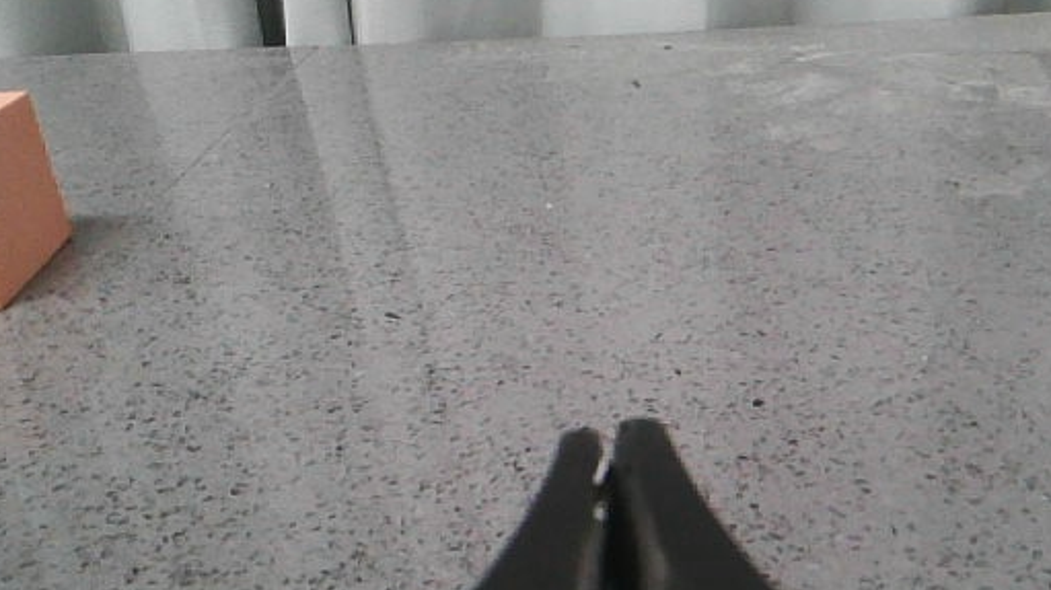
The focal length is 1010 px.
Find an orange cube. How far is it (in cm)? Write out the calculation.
Location: (13, 227)
Edges: (13, 93), (13, 297)
Size in the image = 297 − 93 = 204 px
True size ≈ 7.3 cm
Distance from the camera = focal length × true size ÷ size in the image = 1010 × 7.3 ÷ 204 = 36.1 cm
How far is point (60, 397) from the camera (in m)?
0.299
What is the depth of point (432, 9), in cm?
65.5
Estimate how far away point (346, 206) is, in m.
0.417
